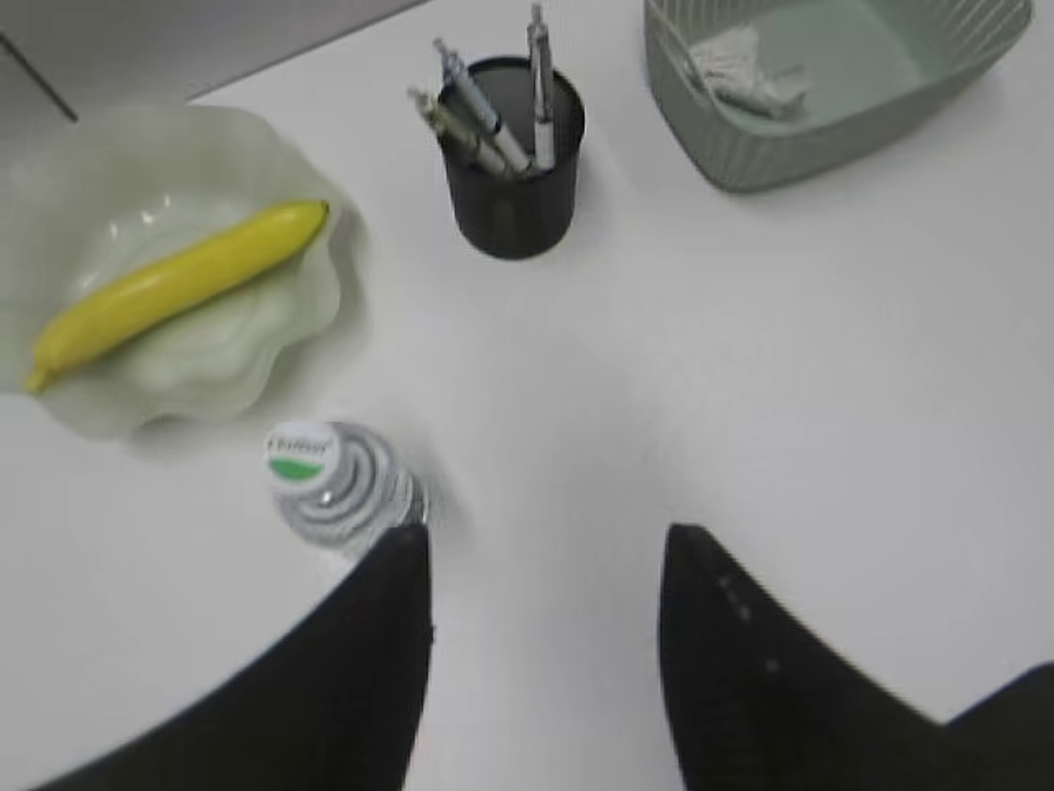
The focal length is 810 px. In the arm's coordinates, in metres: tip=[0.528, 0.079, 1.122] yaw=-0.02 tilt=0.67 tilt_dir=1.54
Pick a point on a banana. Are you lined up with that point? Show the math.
Banana: pixel (173, 292)
Spot straight below the gripper: (529, 609)
Offset right in the image ≈ -0.211 m
Offset up in the image ≈ 0.177 m
Image right, in the arm's axes = (cos(yaw), sin(yaw)) = (cos(-0.02), sin(-0.02)) = (1.000, -0.020)
Image up, in the arm's axes = (-sin(yaw), cos(yaw)) = (0.020, 1.000)
Move = offset right × image right + offset up × image up = -0.211 × (1.000, -0.020) + 0.177 × (0.020, 1.000) = (-0.207, 0.181) m
Goal = tip + move = (0.528, 0.079) + (-0.207, 0.181) = (0.321, 0.260) m
Distance to move = √((-0.207)² + 0.181²) = 0.275 m
Lined up (within 0.02 m)? 0.275 ≥ 0.02, so no
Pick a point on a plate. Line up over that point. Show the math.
Plate: pixel (265, 149)
Spot straight below the gripper: (529, 609)
Offset right in the image ≈ -0.162 m
Offset up in the image ≈ 0.267 m
Image right, in the arm's axes = (cos(yaw), sin(yaw)) = (cos(-0.02), sin(-0.02)) = (1.000, -0.020)
Image up, in the arm's axes = (-sin(yaw), cos(yaw)) = (0.020, 1.000)
Move = offset right × image right + offset up × image up = -0.162 × (1.000, -0.020) + 0.267 × (0.020, 1.000) = (-0.157, 0.270) m
Goal = tip + move = (0.528, 0.079) + (-0.157, 0.270) = (0.371, 0.349) m
Distance to move = √((-0.157)² + 0.270²) = 0.312 m
Lined up before the move (within 0.02 m)? 0.312 ≥ 0.02, so no
